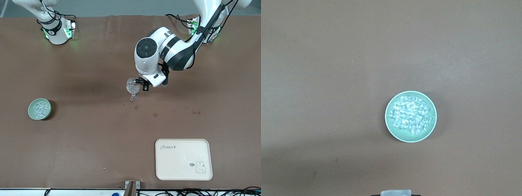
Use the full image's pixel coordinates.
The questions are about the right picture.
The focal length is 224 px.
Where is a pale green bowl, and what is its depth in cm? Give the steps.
Pixel: (387, 117)
Edges: (384, 117), (437, 117)
Size in the image = 437 - 384 = 53 px
Actual size ≈ 13.5 cm
Depth = focal length × actual size / size in the image = 224 × 13.5 / 53 = 57.1 cm
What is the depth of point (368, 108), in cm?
62.5
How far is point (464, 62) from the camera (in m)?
0.607
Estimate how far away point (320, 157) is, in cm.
64.4
